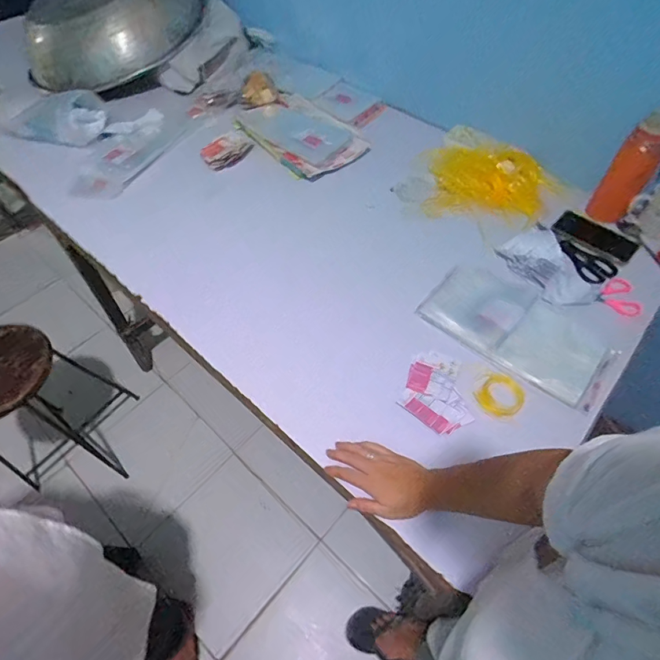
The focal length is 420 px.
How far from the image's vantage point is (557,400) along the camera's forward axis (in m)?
0.705

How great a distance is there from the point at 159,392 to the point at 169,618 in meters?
0.723

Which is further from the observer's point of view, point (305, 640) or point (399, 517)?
point (305, 640)

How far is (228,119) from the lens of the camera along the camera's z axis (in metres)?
1.214

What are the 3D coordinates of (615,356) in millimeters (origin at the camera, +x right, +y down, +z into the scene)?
(510, 48, 748)

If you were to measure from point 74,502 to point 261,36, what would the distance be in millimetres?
1650

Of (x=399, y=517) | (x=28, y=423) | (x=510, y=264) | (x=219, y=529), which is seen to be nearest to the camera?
(x=399, y=517)

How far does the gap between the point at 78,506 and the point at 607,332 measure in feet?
5.264

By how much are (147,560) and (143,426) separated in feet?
1.561

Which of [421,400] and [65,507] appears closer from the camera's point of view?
[421,400]

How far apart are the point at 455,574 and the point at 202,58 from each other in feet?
4.804

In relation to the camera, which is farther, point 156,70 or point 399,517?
point 156,70

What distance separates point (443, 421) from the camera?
69.3 cm

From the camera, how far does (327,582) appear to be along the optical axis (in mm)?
1246

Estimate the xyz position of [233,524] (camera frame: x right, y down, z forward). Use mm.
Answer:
(-304, 613, 1319)

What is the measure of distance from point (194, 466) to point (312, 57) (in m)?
1.381

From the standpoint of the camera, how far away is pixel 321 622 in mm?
1203

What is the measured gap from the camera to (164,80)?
4.236 ft

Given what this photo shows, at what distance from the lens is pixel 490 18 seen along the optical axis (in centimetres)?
87.4

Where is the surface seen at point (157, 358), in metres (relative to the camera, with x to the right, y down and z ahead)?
(-0.671, 0.112, 1.633)

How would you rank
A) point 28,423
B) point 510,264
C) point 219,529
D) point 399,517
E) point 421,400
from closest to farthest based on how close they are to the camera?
1. point 399,517
2. point 421,400
3. point 510,264
4. point 219,529
5. point 28,423

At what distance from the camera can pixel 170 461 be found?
1.495m

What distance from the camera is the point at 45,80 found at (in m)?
1.338
